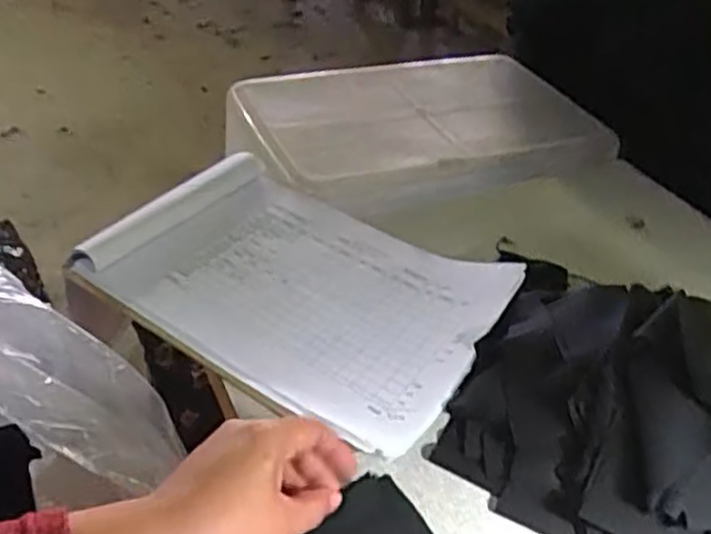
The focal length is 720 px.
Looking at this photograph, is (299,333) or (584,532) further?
(299,333)

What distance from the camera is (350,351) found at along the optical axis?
56.0cm

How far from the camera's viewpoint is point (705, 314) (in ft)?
1.42

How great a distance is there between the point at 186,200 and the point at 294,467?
32.7 cm

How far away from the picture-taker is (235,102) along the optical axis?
0.92 m

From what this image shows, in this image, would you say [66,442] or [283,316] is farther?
[283,316]

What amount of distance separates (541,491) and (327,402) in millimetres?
159

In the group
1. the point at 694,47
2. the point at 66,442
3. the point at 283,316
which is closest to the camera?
the point at 66,442

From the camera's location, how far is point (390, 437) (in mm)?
496

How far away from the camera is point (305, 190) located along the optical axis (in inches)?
29.06

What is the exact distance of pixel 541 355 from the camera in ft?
1.65

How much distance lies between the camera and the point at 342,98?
2.895 ft

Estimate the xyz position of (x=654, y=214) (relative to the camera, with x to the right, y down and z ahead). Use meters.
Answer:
(0.310, -0.054, 0.744)

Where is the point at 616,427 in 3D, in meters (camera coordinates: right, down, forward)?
(0.155, 0.095, 0.426)

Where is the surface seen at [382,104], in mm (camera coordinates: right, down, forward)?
(33, -198, 874)

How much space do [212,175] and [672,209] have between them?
46.9 centimetres

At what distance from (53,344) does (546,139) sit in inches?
23.64

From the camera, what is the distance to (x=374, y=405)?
0.52m

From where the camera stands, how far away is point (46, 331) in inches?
19.45

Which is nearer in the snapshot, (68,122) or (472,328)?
(472,328)

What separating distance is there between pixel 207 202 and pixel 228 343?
18.3 centimetres

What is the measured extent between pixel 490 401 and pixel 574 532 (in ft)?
0.33

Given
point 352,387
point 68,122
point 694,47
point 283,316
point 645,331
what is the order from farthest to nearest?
point 68,122 > point 694,47 > point 283,316 > point 352,387 > point 645,331
